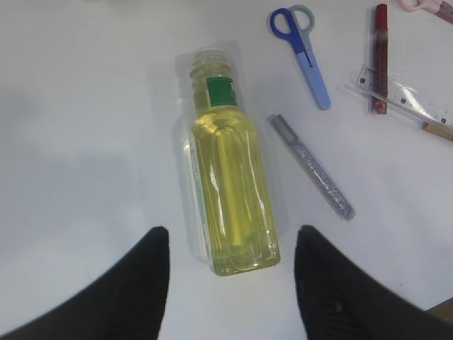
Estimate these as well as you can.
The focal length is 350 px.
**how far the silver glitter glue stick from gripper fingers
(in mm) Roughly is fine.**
Approx. 248 millimetres.

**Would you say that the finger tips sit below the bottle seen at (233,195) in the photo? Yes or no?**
Yes.

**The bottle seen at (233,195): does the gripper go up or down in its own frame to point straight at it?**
Down.

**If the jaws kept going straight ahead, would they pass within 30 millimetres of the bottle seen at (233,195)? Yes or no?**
No.

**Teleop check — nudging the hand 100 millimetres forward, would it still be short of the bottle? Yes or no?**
Yes.

